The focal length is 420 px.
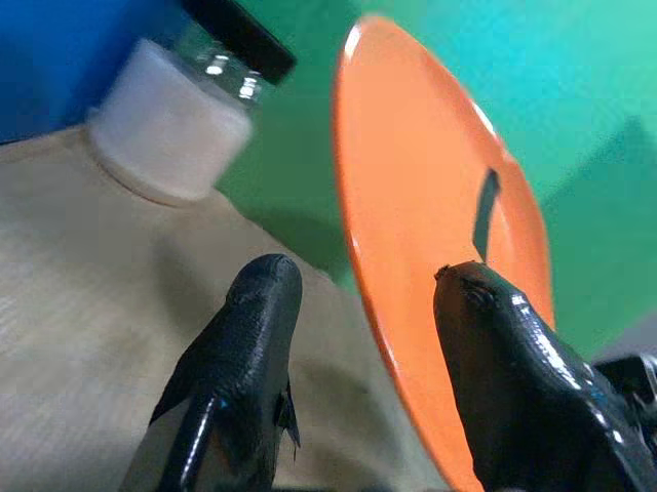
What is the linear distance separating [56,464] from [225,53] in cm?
27.1

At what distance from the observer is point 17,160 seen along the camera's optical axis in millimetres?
268

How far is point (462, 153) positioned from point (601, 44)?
0.277 metres

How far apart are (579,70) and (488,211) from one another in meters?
0.259

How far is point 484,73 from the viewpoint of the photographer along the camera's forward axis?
41.8 centimetres

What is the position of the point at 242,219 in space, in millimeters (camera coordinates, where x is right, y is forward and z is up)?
(-97, 453, 28)

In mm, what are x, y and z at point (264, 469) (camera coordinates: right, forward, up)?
(-11, 68, -36)

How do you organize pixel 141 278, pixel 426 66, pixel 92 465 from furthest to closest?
pixel 141 278
pixel 426 66
pixel 92 465

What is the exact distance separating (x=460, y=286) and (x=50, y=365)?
7.30 inches

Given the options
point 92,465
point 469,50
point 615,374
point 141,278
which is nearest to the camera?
point 92,465

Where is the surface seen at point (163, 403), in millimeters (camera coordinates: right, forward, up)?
(-25, 61, -23)

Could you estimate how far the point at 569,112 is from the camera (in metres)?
0.439

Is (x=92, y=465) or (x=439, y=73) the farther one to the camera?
(x=439, y=73)

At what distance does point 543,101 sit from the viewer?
0.433 m

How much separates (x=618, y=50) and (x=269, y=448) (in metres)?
0.509

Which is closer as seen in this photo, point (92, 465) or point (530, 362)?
point (530, 362)

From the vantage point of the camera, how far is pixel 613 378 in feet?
1.079

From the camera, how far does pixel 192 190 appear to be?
0.364m

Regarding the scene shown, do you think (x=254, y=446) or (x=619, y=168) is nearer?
(x=254, y=446)

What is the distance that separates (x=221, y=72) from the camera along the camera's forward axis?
1.031ft

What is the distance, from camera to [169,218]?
1.142ft

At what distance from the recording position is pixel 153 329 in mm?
242

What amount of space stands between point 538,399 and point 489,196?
23.9 centimetres
